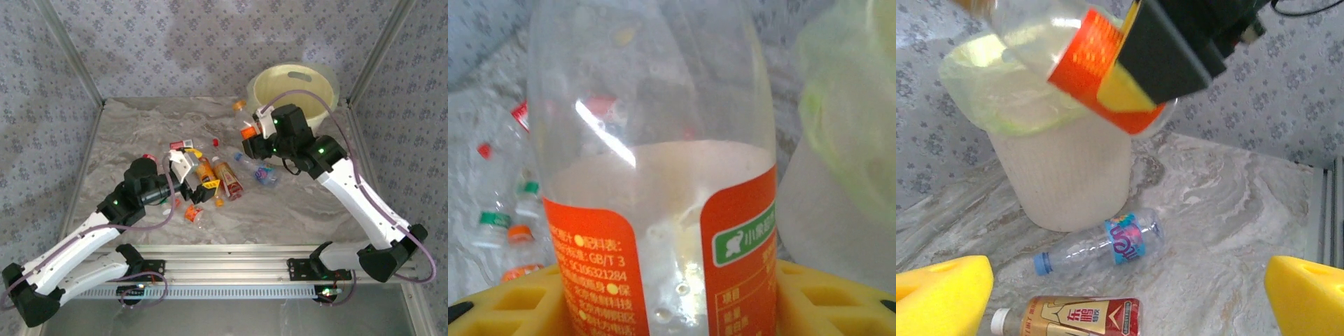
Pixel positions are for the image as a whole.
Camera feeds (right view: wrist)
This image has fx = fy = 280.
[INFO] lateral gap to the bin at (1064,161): left by 8.7 centimetres
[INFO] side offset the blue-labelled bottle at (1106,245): left by 3.0 centimetres
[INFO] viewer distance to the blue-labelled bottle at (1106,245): 41.7 centimetres
